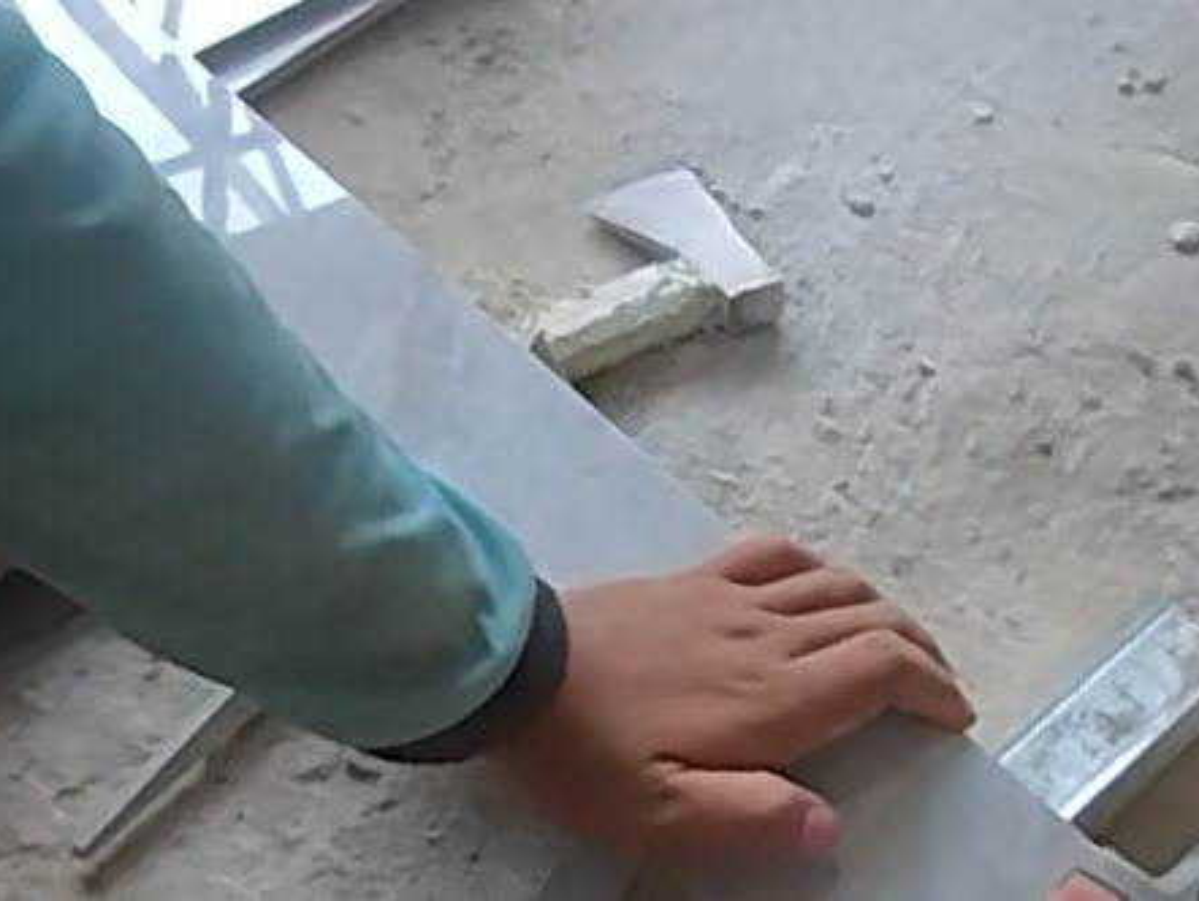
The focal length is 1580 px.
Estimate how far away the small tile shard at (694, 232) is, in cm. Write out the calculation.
Edge pixels: (618, 187), (779, 283)
Real size ≈ 8.2 cm
Size in pixels = √((779 - 618)² + (283 - 187)²) = 187 px
Distance = focal length · real size / size in pixels = 1580 · 8.2 / 187 = 69.3 cm
